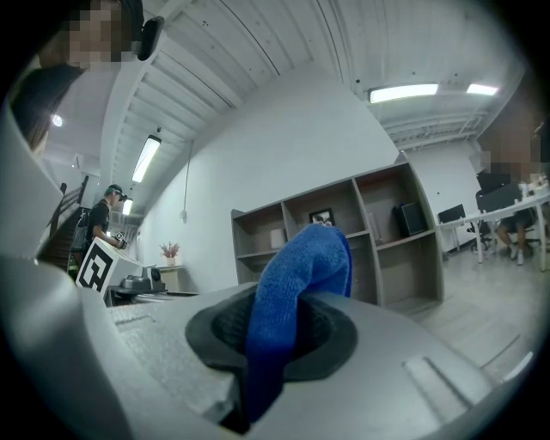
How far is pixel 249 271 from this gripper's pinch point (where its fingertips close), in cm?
66.4

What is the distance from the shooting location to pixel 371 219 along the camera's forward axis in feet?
1.531

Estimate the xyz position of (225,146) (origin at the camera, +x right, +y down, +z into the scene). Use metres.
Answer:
(-0.518, -0.754, 1.183)

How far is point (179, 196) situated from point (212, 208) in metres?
0.924

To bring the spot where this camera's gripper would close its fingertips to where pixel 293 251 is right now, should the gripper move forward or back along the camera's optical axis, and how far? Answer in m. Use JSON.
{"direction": "back", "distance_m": 0.021}

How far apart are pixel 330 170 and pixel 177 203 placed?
1.889 meters

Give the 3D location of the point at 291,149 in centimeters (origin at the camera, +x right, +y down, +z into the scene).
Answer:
(10.6, -47.0, 79.6)

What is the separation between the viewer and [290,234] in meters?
0.555

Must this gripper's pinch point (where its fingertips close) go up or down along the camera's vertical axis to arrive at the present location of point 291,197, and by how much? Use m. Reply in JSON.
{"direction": "up", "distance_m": 0.151}

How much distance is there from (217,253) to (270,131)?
1071 millimetres

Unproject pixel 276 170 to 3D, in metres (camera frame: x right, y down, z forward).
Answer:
(0.003, -0.326, 0.828)

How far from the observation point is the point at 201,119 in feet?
4.794

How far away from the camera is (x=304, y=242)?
0.294ft

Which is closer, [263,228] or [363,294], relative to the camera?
[363,294]

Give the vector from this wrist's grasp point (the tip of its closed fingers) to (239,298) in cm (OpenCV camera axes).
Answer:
(-1.7, -0.1, -3.1)

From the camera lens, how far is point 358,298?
475 millimetres

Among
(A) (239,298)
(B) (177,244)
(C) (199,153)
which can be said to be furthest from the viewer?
(C) (199,153)

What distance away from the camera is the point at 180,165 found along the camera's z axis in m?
1.785

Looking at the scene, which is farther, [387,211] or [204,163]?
[204,163]

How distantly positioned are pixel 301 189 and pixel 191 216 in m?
1.222

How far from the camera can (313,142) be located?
2.392 feet

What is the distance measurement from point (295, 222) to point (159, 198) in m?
2.910

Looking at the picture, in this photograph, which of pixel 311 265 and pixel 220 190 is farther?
pixel 220 190

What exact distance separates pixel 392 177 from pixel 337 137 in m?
0.394

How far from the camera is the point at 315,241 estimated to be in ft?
0.298

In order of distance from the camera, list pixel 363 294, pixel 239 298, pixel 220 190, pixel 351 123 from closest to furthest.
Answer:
pixel 239 298 → pixel 363 294 → pixel 351 123 → pixel 220 190

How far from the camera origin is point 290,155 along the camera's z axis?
795 millimetres
